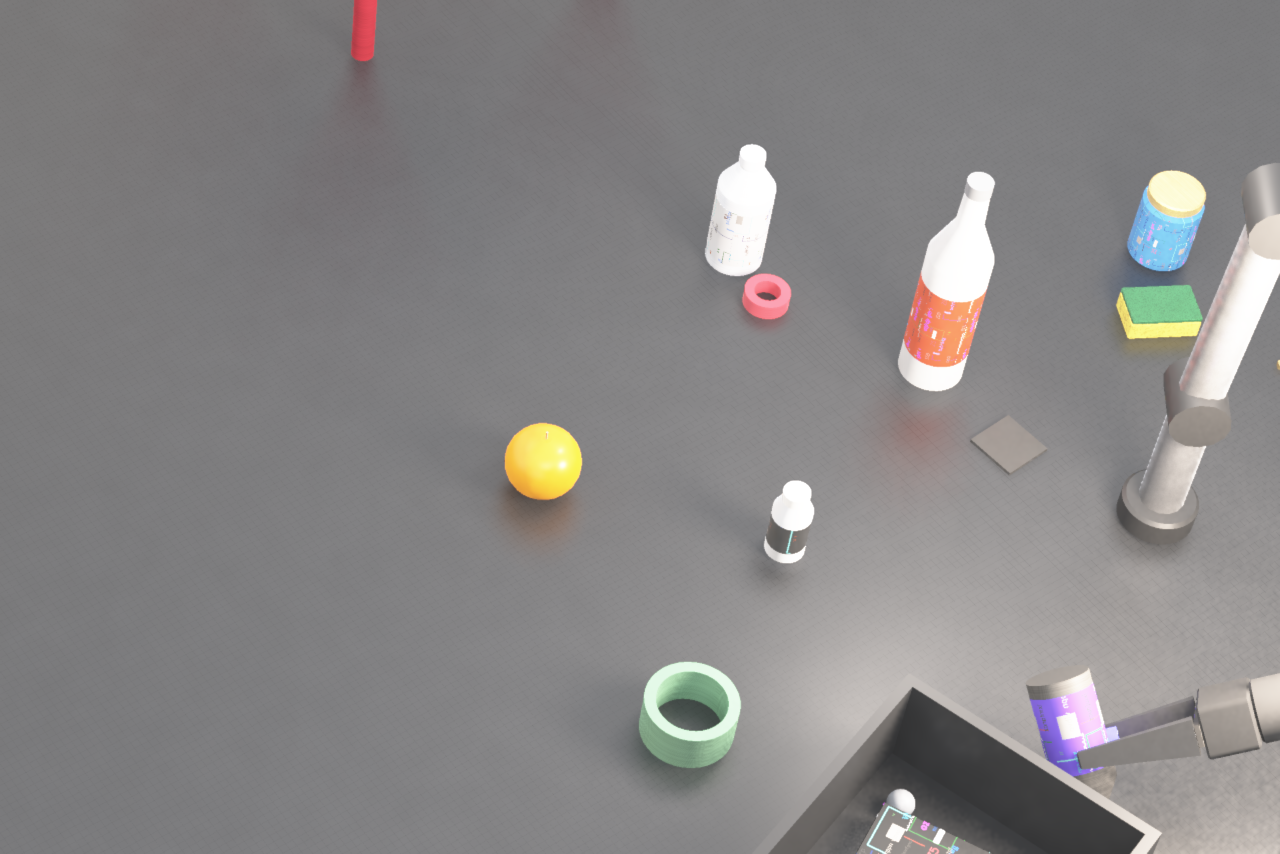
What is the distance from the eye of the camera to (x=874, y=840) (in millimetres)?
3104

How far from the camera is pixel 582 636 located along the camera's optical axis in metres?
3.281

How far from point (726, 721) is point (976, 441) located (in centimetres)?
54.2

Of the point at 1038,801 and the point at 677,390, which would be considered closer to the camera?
the point at 1038,801

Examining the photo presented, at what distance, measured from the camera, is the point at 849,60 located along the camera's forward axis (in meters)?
3.936

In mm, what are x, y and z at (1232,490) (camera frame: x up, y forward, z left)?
(-72, 3525, -676)

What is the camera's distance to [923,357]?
3.539 metres

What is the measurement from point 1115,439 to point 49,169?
1.287 m

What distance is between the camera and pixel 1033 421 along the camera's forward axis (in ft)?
11.680

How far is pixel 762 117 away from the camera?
3847mm

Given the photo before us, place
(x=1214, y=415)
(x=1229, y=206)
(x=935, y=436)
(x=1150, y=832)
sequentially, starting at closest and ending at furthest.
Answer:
1. (x=1150, y=832)
2. (x=1214, y=415)
3. (x=935, y=436)
4. (x=1229, y=206)

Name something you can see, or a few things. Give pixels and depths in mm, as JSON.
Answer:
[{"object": "bottle", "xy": [1070, 722], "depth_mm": 3117}]

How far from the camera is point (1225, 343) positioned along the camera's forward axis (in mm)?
3235

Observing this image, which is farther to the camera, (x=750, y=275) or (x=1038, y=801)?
(x=750, y=275)

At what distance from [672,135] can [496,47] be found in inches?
10.18

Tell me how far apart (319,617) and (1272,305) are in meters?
1.248

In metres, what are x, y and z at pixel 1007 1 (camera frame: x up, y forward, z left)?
(0.557, 4.049, -0.481)

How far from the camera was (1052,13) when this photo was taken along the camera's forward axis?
13.264 feet
